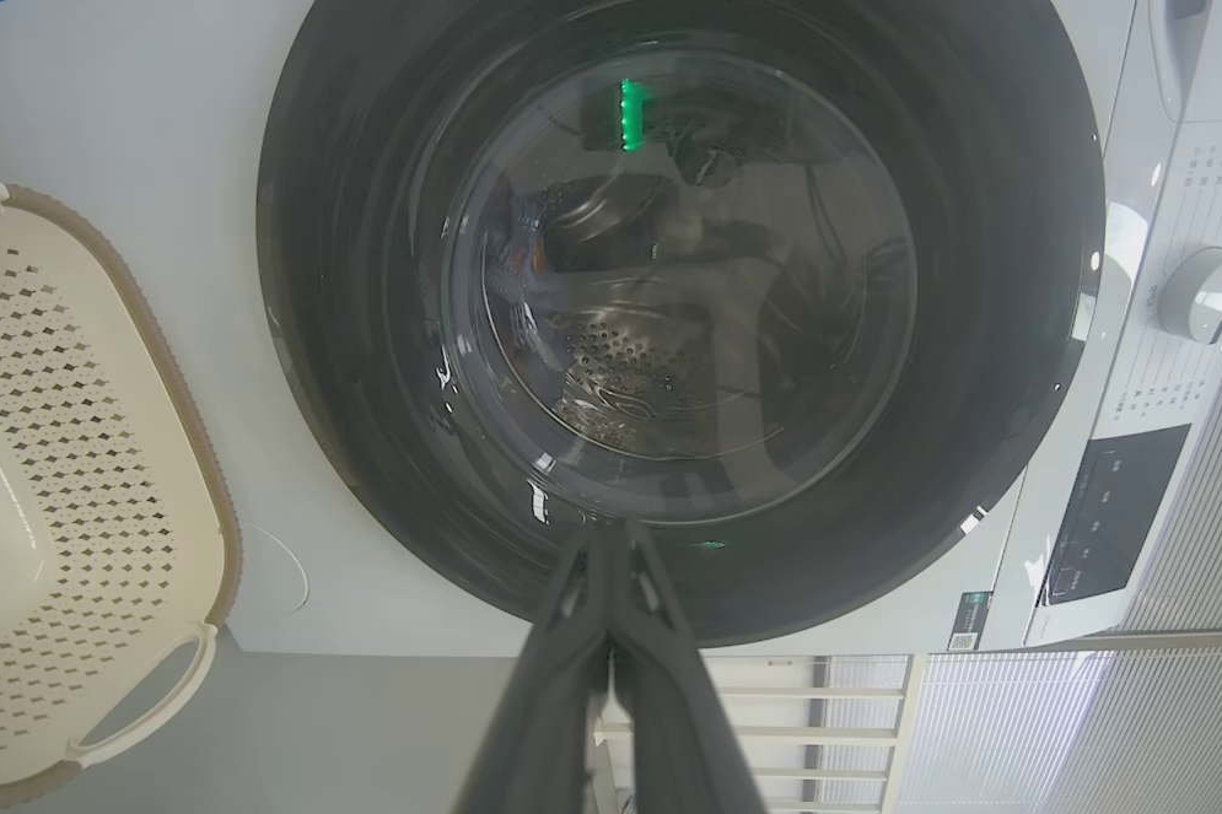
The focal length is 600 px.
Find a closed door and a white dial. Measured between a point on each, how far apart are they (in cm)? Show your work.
Closed door: pixel (356, 367), depth ≈ 36.7 cm
White dial: pixel (1209, 296), depth ≈ 32.8 cm
Offset across the image ≈ 50.4 cm
Depth offset = 36.7 - 32.8 = 3.9 cm
Straight-line distance = sqrt(offset across the image^2 + depth offset^2) = sqrt(50.4^2 + 3.9^2) = 50.6 cm
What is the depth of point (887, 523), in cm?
39.1
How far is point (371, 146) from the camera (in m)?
0.31
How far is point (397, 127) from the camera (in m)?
0.31
